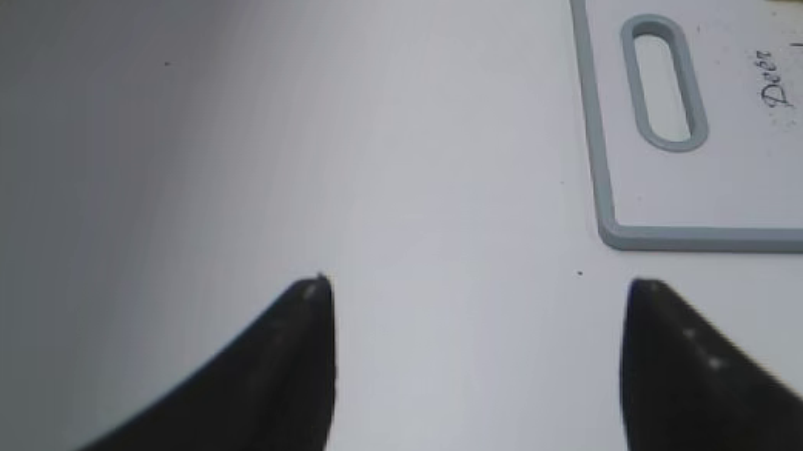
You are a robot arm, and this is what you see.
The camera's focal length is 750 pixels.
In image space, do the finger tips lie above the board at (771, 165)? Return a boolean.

false

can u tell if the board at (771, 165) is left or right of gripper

right

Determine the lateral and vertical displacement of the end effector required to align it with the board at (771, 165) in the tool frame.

right: 16.3 cm / down: 8.8 cm

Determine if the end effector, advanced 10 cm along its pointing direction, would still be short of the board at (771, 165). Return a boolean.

true

